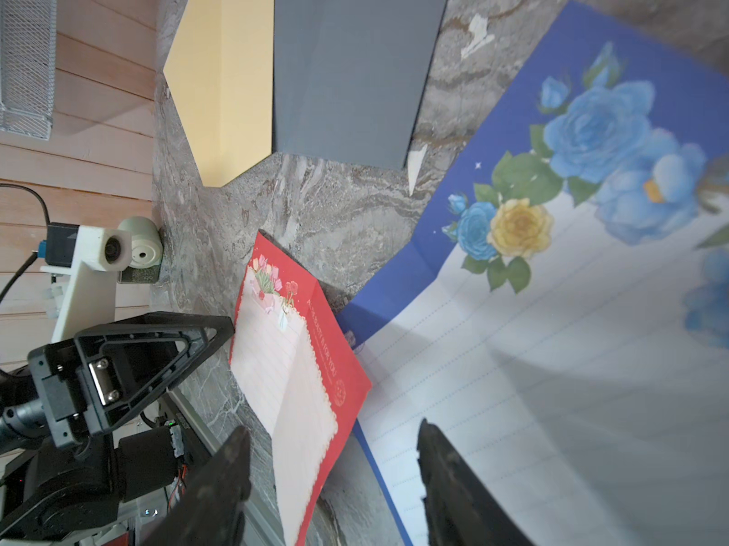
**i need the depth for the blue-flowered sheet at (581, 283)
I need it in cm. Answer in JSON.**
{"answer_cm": 10.0}

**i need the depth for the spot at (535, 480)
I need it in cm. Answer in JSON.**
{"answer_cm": 10.8}

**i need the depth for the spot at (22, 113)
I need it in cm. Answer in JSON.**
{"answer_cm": 38.3}

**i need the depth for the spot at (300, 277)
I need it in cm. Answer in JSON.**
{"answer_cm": 19.9}

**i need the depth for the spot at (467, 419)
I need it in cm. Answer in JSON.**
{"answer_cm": 12.4}

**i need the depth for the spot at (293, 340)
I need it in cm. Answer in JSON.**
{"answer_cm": 20.4}

